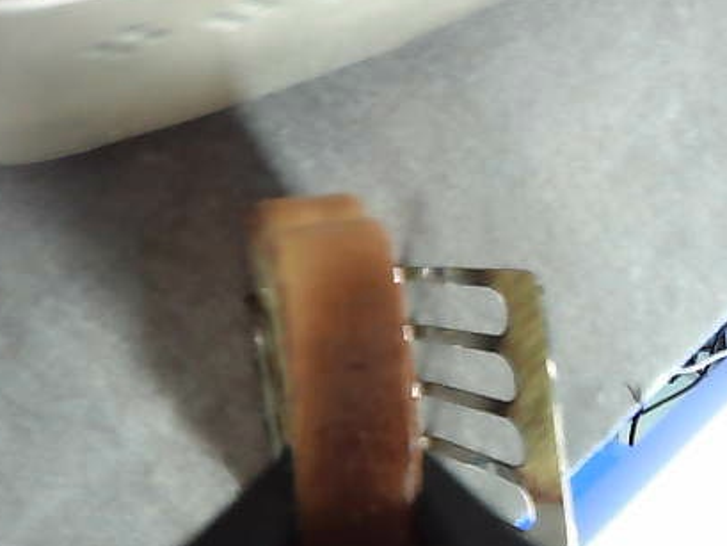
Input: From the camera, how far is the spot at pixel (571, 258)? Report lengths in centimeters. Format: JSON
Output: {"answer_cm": 28.4}
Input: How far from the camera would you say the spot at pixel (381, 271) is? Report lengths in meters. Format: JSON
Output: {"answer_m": 0.106}
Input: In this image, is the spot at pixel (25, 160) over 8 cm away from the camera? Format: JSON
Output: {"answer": true}
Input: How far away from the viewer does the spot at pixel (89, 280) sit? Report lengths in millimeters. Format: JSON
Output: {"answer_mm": 225}
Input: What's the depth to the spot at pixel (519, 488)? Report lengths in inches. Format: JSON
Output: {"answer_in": 9.1}
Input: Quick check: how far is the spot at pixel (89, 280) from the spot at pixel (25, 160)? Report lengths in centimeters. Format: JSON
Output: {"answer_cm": 4.5}
